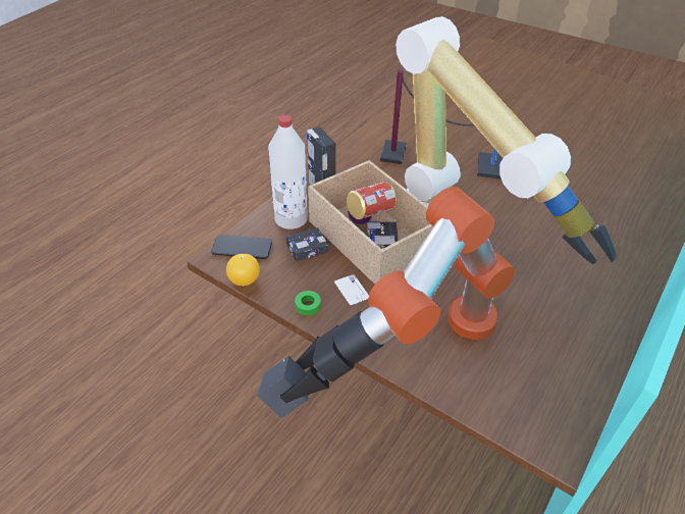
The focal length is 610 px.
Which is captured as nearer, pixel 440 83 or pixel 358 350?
pixel 358 350

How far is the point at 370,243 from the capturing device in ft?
4.655

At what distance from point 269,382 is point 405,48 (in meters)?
0.830

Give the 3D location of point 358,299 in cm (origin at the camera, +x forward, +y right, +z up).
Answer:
(145.1, 3.8, -10.1)

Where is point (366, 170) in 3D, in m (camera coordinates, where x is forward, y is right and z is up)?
(1.658, 0.066, 0.236)

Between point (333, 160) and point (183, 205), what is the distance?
142.0 cm

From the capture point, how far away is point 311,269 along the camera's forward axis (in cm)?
152.0

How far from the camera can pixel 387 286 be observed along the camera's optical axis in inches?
40.17

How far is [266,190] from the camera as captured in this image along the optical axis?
9.710 feet

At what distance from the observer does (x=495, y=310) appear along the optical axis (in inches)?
54.53

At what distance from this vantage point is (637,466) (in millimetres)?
1956

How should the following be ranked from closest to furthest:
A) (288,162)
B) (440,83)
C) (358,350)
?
(358,350) → (440,83) → (288,162)

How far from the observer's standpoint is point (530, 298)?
1460mm

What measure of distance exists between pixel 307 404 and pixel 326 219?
0.832 meters

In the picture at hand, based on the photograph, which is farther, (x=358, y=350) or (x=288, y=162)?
(x=288, y=162)

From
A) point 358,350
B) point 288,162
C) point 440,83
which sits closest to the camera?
point 358,350

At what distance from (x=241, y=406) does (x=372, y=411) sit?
1.493ft

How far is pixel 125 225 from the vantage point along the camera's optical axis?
9.064 ft

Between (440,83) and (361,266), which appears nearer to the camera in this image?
(440,83)

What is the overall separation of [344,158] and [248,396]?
2.963 feet

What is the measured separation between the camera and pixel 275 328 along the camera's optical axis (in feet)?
7.726

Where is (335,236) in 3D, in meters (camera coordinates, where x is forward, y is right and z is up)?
(1.554, -0.017, 0.053)

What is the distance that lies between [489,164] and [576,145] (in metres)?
0.341
